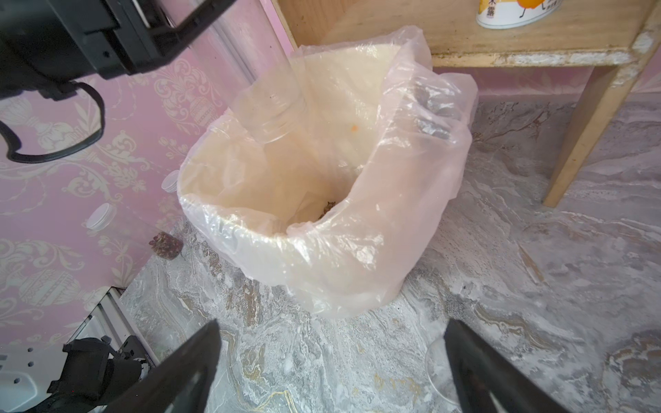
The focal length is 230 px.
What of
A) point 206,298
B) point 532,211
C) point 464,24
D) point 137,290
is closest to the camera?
point 464,24

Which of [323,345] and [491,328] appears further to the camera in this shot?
[323,345]

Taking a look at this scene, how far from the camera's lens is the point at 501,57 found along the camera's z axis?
0.230 metres

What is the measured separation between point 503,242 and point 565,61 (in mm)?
220

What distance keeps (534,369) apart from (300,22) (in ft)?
1.754

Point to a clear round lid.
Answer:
(434,371)

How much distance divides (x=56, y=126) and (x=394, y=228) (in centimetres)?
75.4

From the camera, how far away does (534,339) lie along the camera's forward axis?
0.272 metres

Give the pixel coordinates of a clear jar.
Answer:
[271,99]

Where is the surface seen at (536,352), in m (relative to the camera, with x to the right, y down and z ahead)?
(0.236, 0.161, 0.266)

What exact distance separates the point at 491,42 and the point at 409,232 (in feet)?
0.767

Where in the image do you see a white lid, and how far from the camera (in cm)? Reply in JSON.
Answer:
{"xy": [102, 216], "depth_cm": 46.8}

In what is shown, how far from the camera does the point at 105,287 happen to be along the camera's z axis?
62.9 centimetres

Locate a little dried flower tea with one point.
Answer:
(327, 207)

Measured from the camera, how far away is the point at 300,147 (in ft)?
1.142

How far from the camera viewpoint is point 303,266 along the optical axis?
13.8cm

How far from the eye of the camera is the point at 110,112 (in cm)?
56.7

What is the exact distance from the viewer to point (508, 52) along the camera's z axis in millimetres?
225

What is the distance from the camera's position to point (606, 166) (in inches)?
13.16

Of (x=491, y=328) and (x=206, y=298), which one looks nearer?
(x=491, y=328)

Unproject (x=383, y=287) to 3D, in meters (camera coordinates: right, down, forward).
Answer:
(0.034, 0.050, 0.147)
